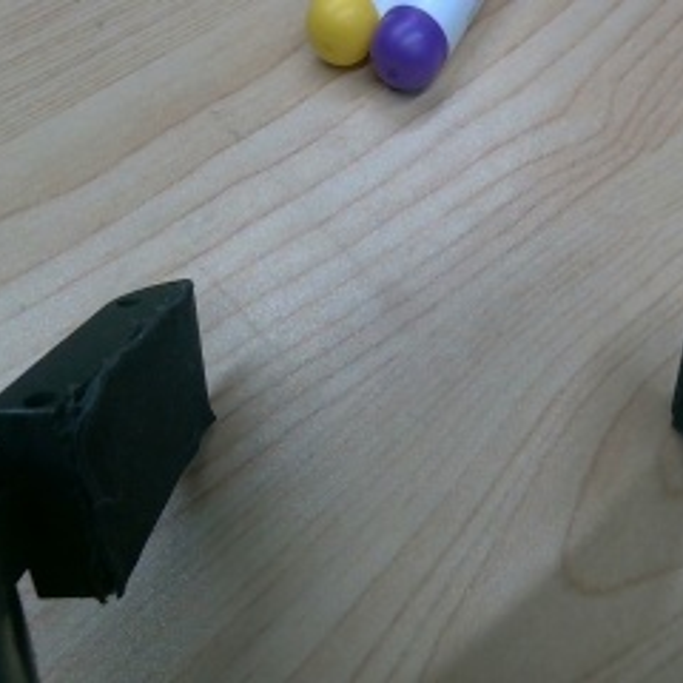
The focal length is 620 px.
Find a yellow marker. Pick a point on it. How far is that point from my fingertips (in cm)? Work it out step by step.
Where the fingertips would meet: at (431, 314), depth ≈ 10.8 cm
Yellow marker: at (334, 32), depth ≈ 12.2 cm
Ahead = object depth - fingertip depth = 12.2 - 10.8 = 1.4 cm
Right of the fingertips ≈ -1.9 cm
Down from the fingertips ≈ -5.7 cm
Distance = √(ahead² + right² + down²) = √(1.4² + (-1.9)² + (-5.7)²) = 6.2 cm
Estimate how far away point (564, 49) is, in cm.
13.4
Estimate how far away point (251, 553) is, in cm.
9.2
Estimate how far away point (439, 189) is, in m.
0.119
